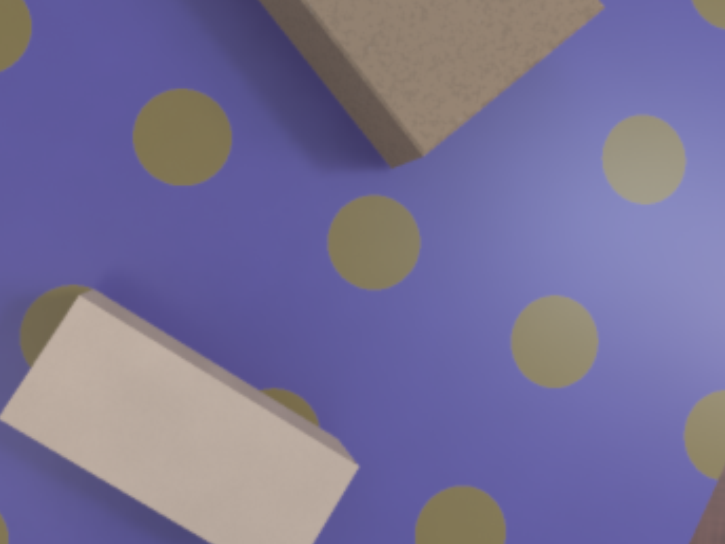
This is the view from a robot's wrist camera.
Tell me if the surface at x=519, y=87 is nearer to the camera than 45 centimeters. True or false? True.
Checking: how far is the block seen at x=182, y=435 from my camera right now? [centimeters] 18.8 centimeters.
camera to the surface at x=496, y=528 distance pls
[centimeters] 23.3 centimeters.
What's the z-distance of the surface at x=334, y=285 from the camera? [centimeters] 22.3 centimeters.
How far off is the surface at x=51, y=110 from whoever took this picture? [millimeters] 207 millimeters.
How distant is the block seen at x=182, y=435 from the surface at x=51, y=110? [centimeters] 8.6 centimeters.
